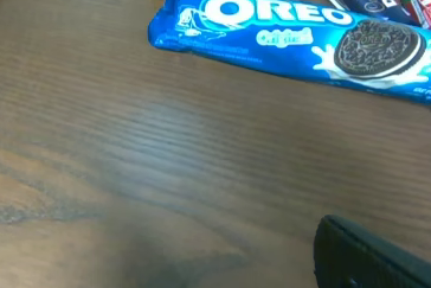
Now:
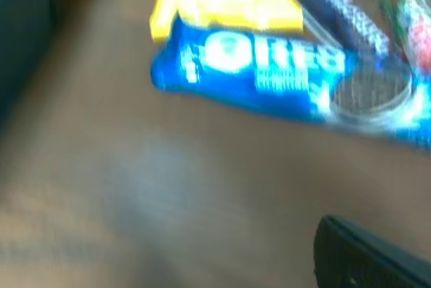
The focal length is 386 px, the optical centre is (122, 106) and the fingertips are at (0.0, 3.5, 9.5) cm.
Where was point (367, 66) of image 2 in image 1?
[374, 20]
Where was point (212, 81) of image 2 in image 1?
[212, 37]
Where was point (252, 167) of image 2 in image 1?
[252, 124]
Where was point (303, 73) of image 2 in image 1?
[306, 28]
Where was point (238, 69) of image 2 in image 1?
[239, 24]
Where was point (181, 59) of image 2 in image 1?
[180, 15]
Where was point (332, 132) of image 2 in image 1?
[334, 86]
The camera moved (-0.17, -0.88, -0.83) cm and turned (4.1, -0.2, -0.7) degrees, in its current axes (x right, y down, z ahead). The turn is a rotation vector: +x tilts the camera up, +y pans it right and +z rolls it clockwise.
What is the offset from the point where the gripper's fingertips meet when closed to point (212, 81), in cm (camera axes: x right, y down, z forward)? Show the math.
Match in image 1: (212, 37)
Lens distortion: small
With the camera's turn undone = (212, 37) rotated by (-4.1, 0.2, 0.7) degrees = (213, 66)
Disparity in y = 66 − 81 = -15 px
Pixels from centre = 66 − 106 = -40 px
Depth = (focal length × move down − pixels from centre × move ahead) / disparity = (386 × (-0.88) − (-40) × (-0.83)) / (-15) = (-339.68 − 33.2) / (-15) = -372.88 / (-15) = 24.9 cm
Right of the camera = (x − centre x) × depth / focal length = (212 − 122) × 24.9 / 386 = 5.8 cm
Down from the camera = (y − centre y) × depth / focal length = (81 − 106) × 24.9 / 386 = -1.6 cm
From the fingertips = (right, down, depth) − fingertips = (5.8, -1.6, 24.9) − (0.0, 3.5, 9.5) = (5.8, -5.1, 15.4) cm
Between the fingers? no
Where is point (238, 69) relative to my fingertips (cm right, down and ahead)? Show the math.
Match in image 1: (239, 24)
Lens distortion: small
With the camera's turn undone = (239, 24) rotated by (-4.1, 0.2, 0.7) degrees = (240, 54)
Disparity in y = 54 − 69 = -15 px
Pixels from centre = 54 − 106 = -52 px
Depth = (focal length × move down − pixels from centre × move ahead) / disparity = (386 × (-0.88) − (-52) × (-0.83)) / (-15) = (-339.68 − 43.16) / (-15) = -382.84 / (-15) = 25.5 cm
Right of the camera = (x − centre x) × depth / focal length = (238 − 122) × 25.5 / 386 = 7.7 cm
Down from the camera = (y − centre y) × depth / focal length = (69 − 106) × 25.5 / 386 = -2.4 cm
From the fingertips = (right, down, depth) − fingertips = (7.7, -2.4, 25.5) − (0.0, 3.5, 9.5) = (7.7, -5.9, 16.0) cm
Between the fingers? no
